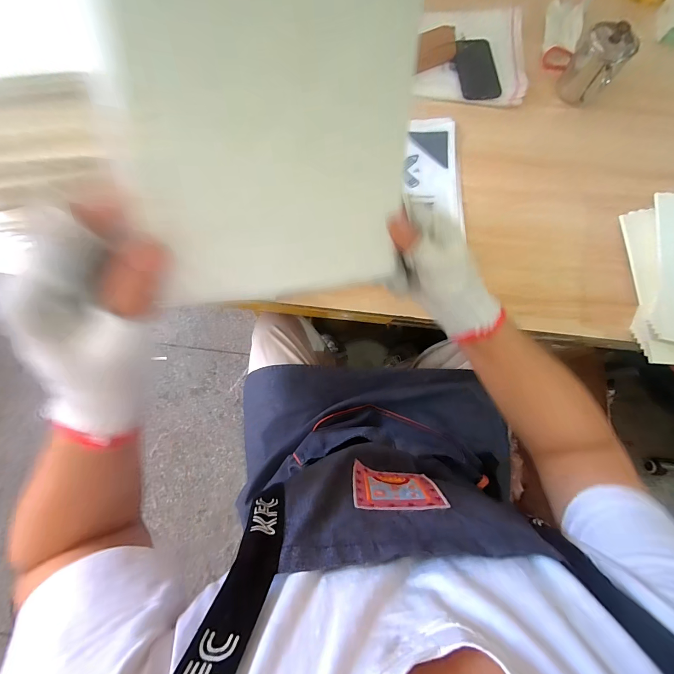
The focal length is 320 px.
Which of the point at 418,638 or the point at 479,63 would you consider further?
the point at 479,63

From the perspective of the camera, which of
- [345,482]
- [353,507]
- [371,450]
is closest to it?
[353,507]

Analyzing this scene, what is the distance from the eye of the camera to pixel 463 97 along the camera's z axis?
62.1 centimetres

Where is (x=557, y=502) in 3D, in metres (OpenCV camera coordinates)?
(0.218, 0.164, 0.315)

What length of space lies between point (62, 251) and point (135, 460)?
0.720ft

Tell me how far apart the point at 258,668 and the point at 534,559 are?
0.180m

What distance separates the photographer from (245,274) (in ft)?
2.207

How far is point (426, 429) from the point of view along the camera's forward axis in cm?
55.1

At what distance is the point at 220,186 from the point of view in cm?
63.1

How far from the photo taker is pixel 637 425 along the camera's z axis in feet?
4.543

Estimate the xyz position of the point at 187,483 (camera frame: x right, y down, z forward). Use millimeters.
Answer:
(-572, 559, 1216)

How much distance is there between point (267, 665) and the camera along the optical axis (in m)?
0.161

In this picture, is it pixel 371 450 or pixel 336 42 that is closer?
pixel 371 450

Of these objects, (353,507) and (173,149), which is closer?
(353,507)

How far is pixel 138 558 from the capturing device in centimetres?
23.5

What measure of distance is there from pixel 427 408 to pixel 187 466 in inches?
41.18

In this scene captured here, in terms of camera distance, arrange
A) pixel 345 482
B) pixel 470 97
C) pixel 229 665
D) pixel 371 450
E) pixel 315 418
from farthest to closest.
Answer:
pixel 470 97, pixel 315 418, pixel 371 450, pixel 345 482, pixel 229 665

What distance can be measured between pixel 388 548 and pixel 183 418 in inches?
49.32

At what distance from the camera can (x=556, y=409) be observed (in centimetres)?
30.5

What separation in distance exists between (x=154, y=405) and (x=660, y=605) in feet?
4.691

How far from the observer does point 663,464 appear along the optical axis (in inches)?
45.78

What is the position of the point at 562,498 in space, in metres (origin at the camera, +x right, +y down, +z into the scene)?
(0.220, 0.158, 0.312)

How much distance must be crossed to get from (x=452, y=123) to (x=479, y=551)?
0.665m
